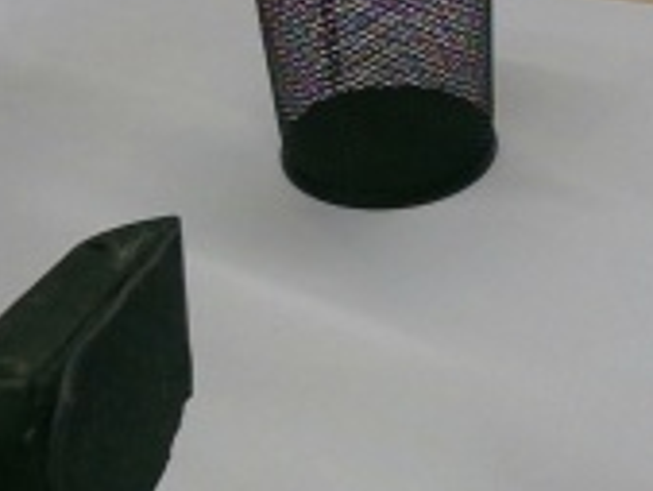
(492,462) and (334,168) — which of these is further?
(334,168)

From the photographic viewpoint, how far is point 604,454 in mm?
202

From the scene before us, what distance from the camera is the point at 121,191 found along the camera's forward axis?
12.74 inches

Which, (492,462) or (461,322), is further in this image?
(461,322)

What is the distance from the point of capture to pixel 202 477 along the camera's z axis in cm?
21.4

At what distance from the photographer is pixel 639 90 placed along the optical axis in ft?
1.12

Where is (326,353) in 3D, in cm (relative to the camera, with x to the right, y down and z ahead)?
(0.1, 3.1, 24.2)

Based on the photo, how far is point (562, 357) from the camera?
0.751 feet

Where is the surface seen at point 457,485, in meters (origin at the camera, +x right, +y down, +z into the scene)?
(0.032, 0.057, 0.201)

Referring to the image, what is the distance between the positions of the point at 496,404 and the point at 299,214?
0.11m

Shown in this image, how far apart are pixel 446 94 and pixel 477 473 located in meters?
0.13

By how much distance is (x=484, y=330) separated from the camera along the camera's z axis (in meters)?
0.24

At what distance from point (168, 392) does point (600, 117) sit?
274mm

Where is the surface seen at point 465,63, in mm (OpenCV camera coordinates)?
(46, -60, 272)

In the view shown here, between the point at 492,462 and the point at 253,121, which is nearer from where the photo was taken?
the point at 492,462

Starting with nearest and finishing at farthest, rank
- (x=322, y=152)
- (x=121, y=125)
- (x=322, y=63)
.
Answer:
(x=322, y=63) → (x=322, y=152) → (x=121, y=125)

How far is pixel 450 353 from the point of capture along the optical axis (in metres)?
0.24

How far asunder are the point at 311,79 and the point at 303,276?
6.4 centimetres

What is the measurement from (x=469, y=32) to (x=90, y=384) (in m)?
0.22

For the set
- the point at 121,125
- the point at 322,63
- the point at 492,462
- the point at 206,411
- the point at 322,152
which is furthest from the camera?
the point at 121,125

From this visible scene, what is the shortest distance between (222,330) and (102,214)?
8.5 centimetres

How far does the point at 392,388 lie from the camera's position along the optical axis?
22.9 cm

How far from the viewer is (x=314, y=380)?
234mm
